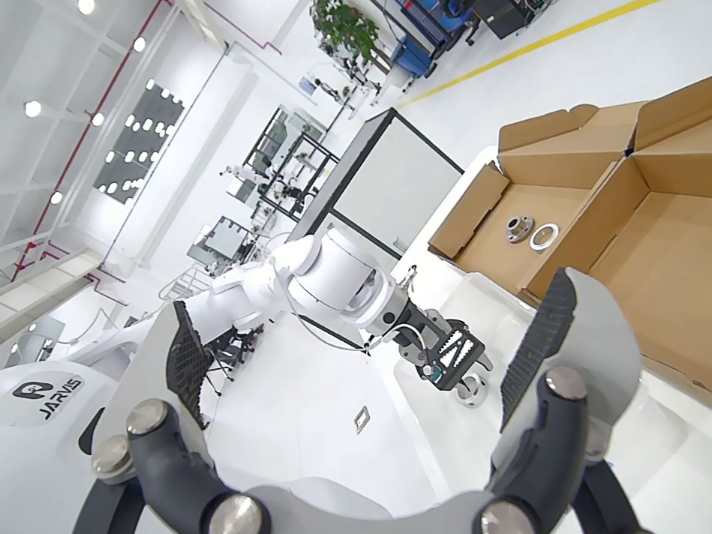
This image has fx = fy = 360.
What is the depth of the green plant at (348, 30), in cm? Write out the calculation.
Real size ≈ 101.9 cm
Endpoints: (310, 8), (374, 46)
Size in pixels = sqrt((374 - 310)^2 + (46 - 8)^2) = 74 px
Distance from the camera = focal length * real size / size in pixels = 360 * 101.9 / 74 = 495.7 cm
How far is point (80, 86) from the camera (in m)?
4.382
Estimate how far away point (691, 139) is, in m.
0.384
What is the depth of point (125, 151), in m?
5.315
